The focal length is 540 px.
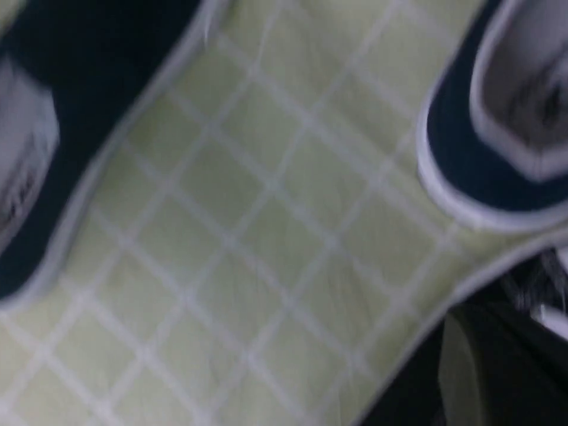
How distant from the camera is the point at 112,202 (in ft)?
1.045

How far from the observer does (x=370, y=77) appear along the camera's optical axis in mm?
308

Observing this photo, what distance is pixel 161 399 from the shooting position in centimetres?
30.7

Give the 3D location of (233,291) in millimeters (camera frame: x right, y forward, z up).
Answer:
(-29, 307, -46)

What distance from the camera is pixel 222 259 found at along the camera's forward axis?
30.9cm

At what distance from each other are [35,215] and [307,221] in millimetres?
144

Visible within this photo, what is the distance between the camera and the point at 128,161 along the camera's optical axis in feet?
1.046

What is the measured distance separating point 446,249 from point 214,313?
135 mm

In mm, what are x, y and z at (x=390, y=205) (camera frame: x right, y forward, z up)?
(60, 301, 4)

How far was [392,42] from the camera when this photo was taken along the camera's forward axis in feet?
1.009

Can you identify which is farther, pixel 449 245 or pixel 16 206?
pixel 449 245

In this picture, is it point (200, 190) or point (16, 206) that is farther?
point (200, 190)

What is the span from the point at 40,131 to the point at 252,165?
0.114 m

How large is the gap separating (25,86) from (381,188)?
188mm

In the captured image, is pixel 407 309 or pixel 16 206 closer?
pixel 16 206

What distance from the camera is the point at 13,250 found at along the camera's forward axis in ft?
0.867

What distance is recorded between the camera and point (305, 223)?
1.003ft

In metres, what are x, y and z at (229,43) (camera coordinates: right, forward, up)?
(-0.032, 0.317, 0.100)

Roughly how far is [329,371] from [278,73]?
0.172 metres

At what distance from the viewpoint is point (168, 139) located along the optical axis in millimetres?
317

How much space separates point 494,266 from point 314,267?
0.095 meters
